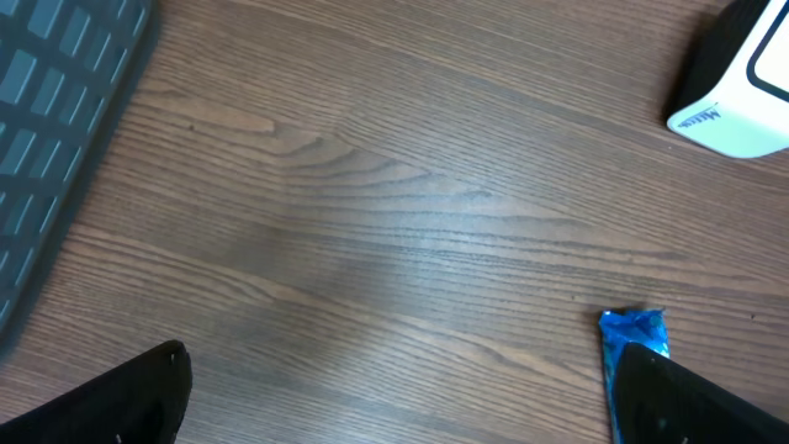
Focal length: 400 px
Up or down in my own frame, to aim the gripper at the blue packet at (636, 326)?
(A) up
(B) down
(B) down
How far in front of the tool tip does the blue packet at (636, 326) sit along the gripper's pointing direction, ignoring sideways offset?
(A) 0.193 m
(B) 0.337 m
(A) 0.193 m
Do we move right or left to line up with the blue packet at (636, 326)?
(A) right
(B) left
(A) right
